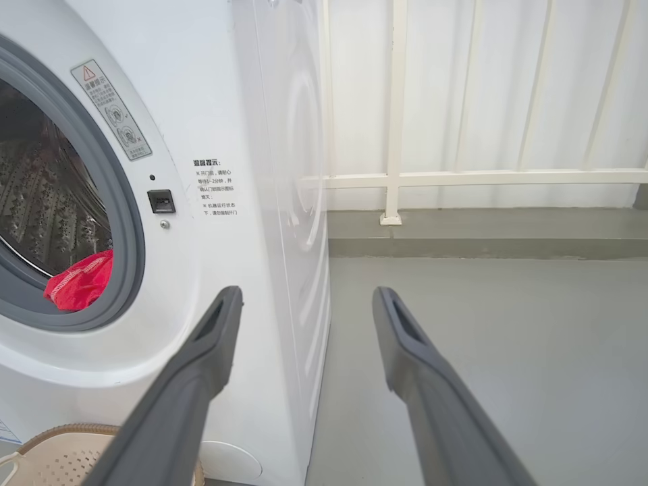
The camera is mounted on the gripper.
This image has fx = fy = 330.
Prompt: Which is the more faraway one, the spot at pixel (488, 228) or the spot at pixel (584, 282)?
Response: The spot at pixel (488, 228)

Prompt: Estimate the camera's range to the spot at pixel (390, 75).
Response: 109.1 cm

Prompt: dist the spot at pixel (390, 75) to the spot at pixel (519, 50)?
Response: 37.1 cm

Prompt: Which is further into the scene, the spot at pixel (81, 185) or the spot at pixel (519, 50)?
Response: The spot at pixel (519, 50)

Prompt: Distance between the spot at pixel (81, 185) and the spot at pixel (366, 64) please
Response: 88.9 cm

